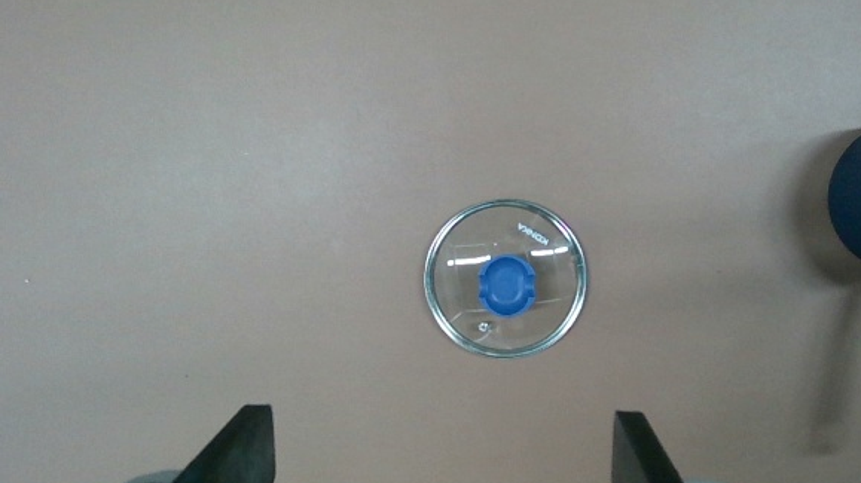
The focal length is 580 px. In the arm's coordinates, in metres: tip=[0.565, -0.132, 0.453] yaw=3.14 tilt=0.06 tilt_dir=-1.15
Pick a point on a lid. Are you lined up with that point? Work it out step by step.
Lid: at (506, 278)
Spot straight below the gripper: (482, 276)
Offset right in the picture: about 0.024 m
Offset up in the picture: about -0.002 m
Picture right, in the arm's axes = (cos(yaw), sin(yaw)) = (cos(3.14), sin(3.14)) = (-1.000, 0.002)
Picture up, in the arm's axes = (-sin(yaw), cos(yaw)) = (-0.002, -1.000)
Move = offset right * picture right + offset up * picture up = 0.024 * (-1.000, 0.002) + (-0.002) * (-0.002, -1.000) = (-0.024, 0.002) m
New position = tip + move = (0.565, -0.132) + (-0.024, 0.002) = (0.541, -0.130) m
Distance to move = sqrt((-0.024)^2 + 0.002^2) = 0.024 m
Lined up (within 0.02 m)? 0.024 >= 0.02, so no
